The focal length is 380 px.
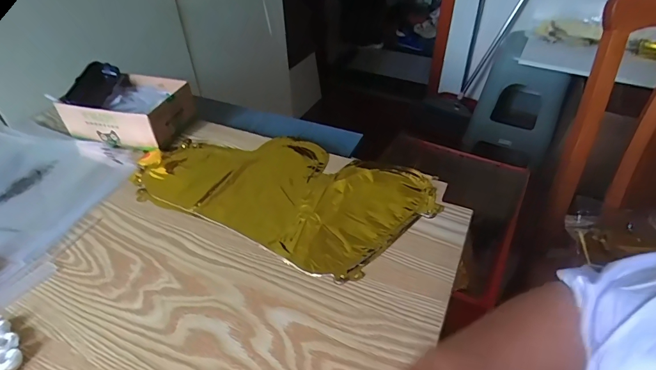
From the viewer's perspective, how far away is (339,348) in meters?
0.369

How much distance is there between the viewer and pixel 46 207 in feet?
1.759

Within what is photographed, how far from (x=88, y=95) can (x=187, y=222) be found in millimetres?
359

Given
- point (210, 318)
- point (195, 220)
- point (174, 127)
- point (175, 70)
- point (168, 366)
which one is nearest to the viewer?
point (168, 366)

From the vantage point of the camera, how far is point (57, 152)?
631 millimetres

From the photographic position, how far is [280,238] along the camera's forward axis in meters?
0.471

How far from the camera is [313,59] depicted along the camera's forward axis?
2322 mm

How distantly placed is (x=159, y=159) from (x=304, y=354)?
1.323 feet

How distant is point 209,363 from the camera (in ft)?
1.191

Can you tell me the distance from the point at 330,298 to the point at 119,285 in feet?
0.808

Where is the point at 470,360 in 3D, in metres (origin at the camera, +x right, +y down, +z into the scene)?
(0.103, 0.127, 0.271)

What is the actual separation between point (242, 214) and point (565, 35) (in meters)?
2.564

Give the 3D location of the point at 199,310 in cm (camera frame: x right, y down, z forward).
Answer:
(-13.9, 13.6, 40.6)

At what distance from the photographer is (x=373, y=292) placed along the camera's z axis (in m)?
0.416

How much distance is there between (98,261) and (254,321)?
0.725ft

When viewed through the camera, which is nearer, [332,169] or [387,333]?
[387,333]

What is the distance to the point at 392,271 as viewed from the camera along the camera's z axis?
0.436 m

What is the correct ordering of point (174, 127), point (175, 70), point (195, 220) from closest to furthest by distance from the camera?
point (195, 220), point (174, 127), point (175, 70)

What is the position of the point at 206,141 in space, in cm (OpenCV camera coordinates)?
(-21.0, -7.5, 65.1)

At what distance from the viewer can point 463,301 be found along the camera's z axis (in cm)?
68.3

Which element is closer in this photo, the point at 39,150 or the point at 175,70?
the point at 39,150

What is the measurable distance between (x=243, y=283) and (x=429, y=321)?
210mm

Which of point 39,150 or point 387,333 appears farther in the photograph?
point 39,150
